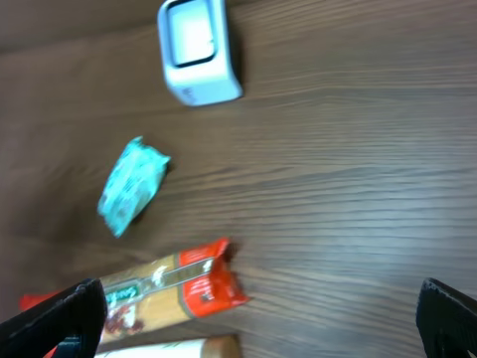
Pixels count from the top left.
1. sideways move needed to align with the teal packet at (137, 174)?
I'd say 6.7 inches left.
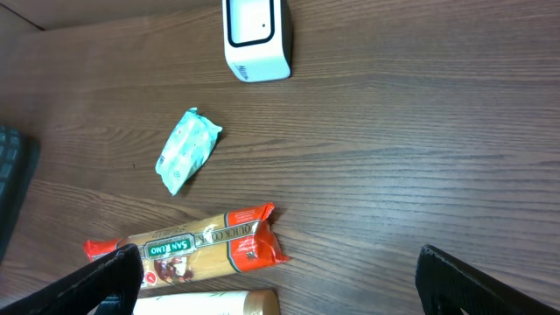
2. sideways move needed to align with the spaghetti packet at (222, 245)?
I'd say 2.8 inches left.
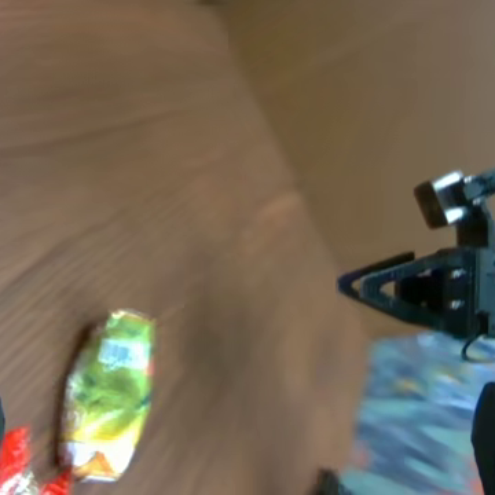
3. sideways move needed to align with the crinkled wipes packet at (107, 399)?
I'd say 3.8 inches left.
